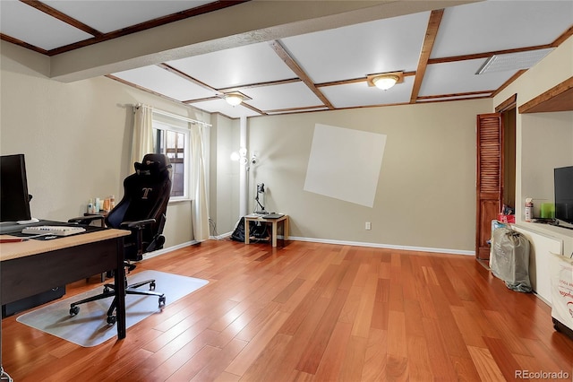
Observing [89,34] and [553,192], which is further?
[553,192]

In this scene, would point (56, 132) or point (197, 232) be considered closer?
point (56, 132)

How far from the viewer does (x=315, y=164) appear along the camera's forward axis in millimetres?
5141

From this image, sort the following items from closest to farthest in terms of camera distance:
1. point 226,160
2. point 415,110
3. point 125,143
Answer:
point 125,143 → point 415,110 → point 226,160

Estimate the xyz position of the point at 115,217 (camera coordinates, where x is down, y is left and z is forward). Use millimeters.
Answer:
(271, 1748, 2709)

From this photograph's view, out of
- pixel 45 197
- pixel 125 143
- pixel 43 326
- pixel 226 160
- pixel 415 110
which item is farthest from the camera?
pixel 226 160

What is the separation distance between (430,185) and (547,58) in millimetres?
2158

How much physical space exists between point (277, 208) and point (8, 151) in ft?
12.8

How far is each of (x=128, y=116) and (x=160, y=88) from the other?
602 millimetres

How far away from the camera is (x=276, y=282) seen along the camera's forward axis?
124 inches

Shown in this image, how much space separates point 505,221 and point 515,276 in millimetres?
943

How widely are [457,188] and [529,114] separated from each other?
1458mm

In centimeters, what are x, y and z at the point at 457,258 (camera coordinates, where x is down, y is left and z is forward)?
(104, -263, 408)

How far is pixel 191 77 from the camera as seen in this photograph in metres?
3.37

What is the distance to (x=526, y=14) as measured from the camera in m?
2.05

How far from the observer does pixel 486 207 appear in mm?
3959

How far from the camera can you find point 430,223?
4449mm

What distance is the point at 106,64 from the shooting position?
2.51m

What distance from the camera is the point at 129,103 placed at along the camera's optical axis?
12.3 feet

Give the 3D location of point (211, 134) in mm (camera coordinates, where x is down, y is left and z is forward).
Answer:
(-1133, 1514, 5355)

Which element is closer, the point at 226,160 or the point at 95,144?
the point at 95,144

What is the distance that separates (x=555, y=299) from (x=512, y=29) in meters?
2.24

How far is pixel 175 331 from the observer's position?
212cm
